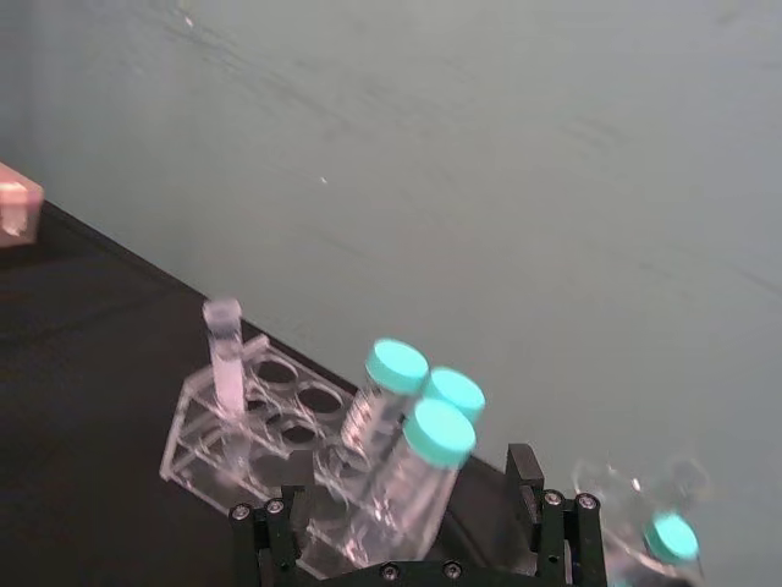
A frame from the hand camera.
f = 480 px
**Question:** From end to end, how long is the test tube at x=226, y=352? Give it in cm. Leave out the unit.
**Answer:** 6.6

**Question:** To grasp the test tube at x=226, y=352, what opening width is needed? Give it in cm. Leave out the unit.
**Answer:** 1.6

